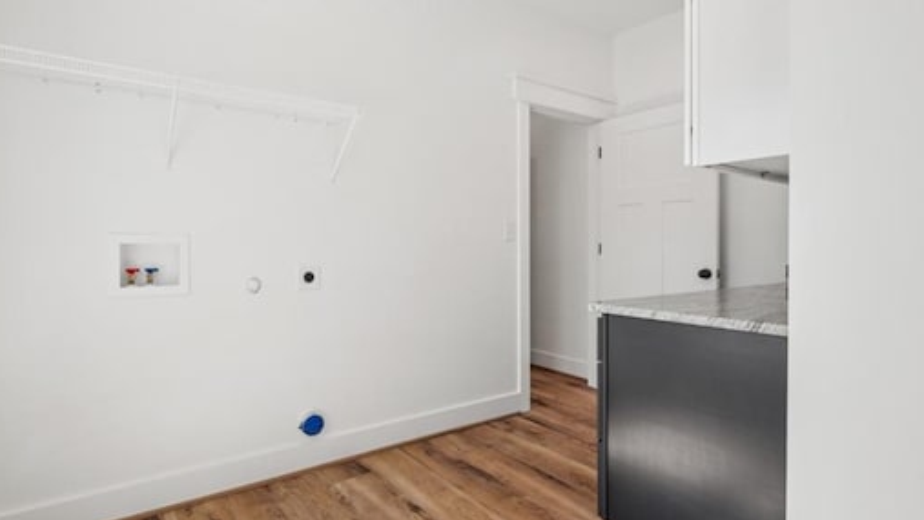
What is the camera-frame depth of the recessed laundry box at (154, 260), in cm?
194.7
